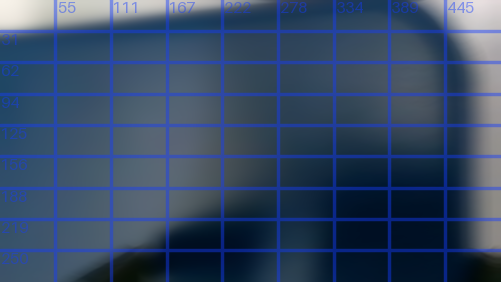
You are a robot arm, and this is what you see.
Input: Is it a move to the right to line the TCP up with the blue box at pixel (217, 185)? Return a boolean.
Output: false
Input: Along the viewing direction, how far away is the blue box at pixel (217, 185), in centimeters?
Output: 14.6 cm
